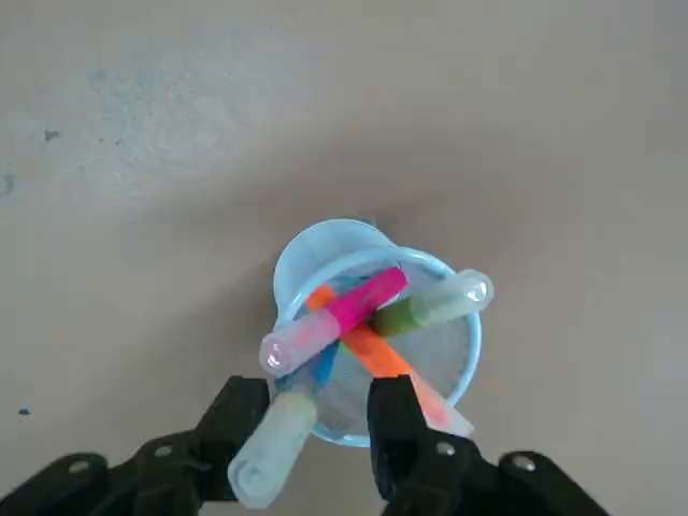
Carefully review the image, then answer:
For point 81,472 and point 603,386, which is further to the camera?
point 603,386

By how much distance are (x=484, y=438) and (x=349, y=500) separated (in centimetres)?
11.2

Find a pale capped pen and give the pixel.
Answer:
(270, 449)

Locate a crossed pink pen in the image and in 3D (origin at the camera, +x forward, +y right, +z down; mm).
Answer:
[334, 316], at (174, -5, 23)

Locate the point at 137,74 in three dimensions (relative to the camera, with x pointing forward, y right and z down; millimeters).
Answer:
(210, -107, -96)

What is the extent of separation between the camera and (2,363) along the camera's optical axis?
0.233 metres

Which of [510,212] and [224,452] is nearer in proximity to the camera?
[224,452]

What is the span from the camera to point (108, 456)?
260 mm

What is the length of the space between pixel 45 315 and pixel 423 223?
225 mm

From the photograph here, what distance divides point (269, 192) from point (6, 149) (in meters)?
0.131

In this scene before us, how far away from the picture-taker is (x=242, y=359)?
261mm

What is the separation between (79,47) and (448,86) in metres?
0.195

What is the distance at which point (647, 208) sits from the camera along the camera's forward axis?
291 mm

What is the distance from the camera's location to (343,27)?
223 mm

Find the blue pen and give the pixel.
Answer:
(326, 363)

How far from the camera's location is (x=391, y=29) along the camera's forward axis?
22.8 cm

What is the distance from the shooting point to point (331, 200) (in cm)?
24.6

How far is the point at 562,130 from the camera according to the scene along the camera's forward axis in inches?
10.36

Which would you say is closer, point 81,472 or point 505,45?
point 81,472

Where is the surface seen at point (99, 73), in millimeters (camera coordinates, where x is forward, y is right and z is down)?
(207, -124, -95)
